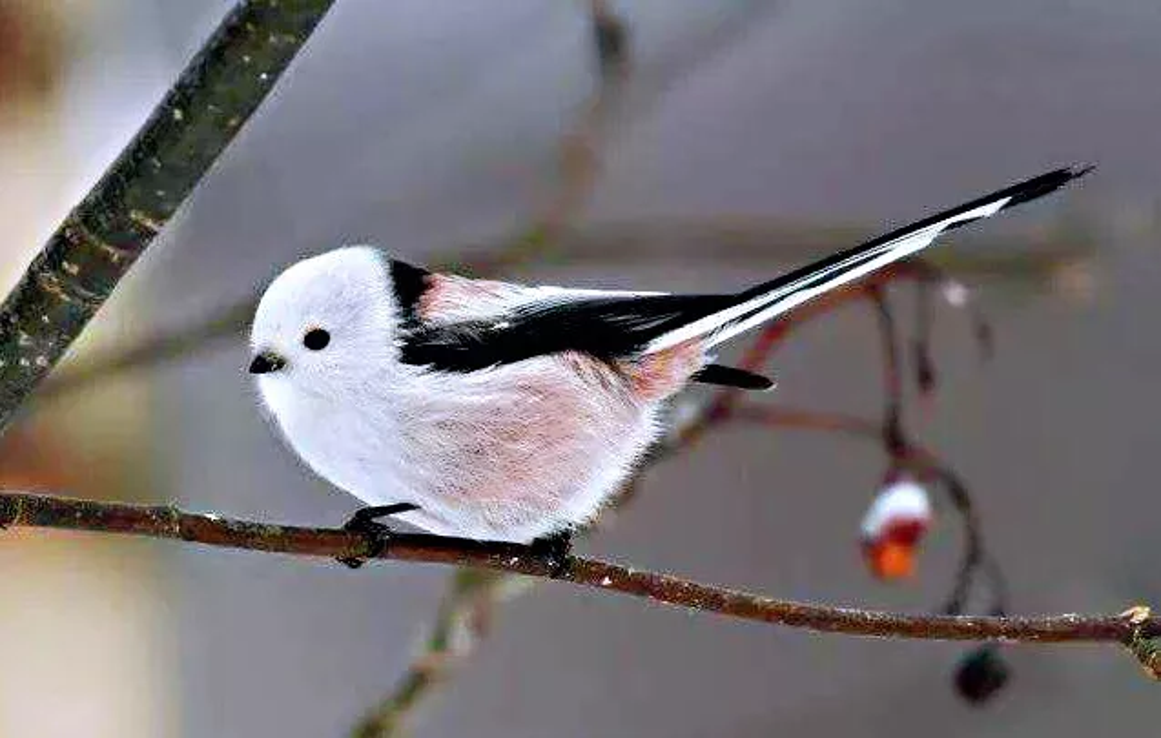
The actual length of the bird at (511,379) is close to 134 mm.
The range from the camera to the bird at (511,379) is 356 mm.
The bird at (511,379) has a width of 44 mm.
